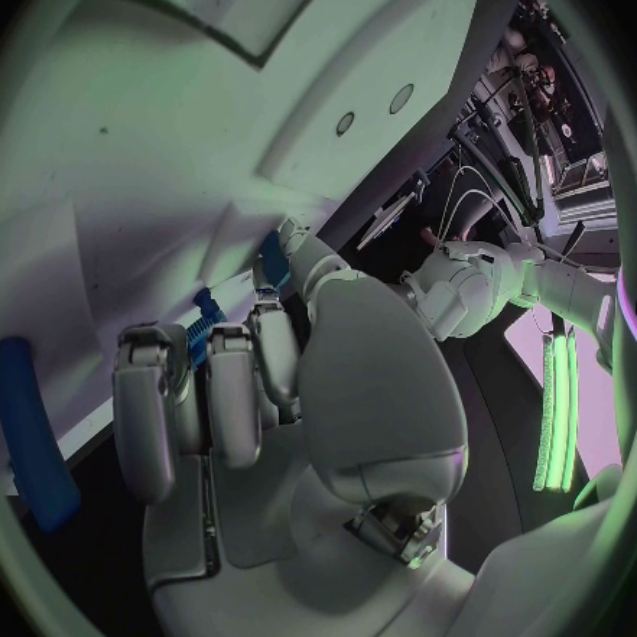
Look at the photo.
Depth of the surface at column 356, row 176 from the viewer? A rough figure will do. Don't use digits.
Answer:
Six inches.
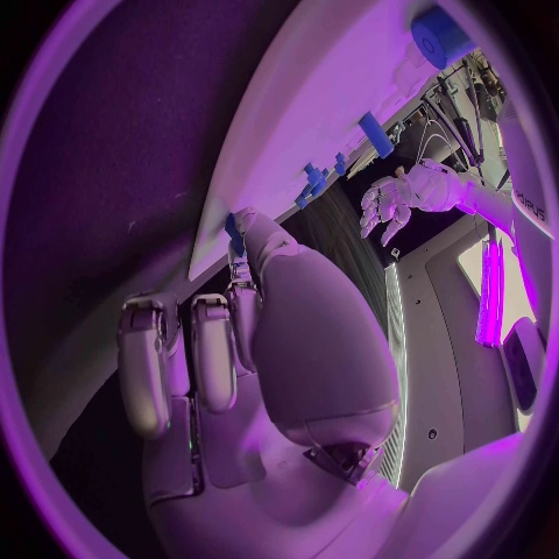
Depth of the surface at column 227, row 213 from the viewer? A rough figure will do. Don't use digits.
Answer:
Five inches.
